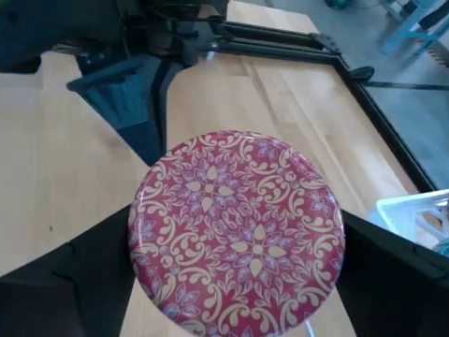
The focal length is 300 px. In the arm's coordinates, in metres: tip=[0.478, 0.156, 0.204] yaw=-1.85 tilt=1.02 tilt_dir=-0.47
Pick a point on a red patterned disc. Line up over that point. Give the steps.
Red patterned disc: at (237, 228)
Going straight down, the gripper lands at: (235, 219)
Offset right in the picture ≈ -0.008 m
Offset up in the picture ≈ -0.013 m
Picture right, in the arm's axes = (cos(yaw), sin(yaw)) = (cos(-1.85), sin(-1.85)) = (-0.276, -0.961)
Picture up, in the arm's axes = (-sin(yaw), cos(yaw)) = (0.961, -0.276)
Move = offset right × picture right + offset up × picture up = -0.008 × (-0.276, -0.961) + (-0.013) × (0.961, -0.276) = (-0.010, 0.011) m
Goal = tip + move = (0.478, 0.156) + (-0.010, 0.011) = (0.468, 0.167) m
Length of the move = √((-0.010)² + 0.011²) = 0.015 m
Lined up already (within 0.02 m)? 0.015 < 0.02, so yes
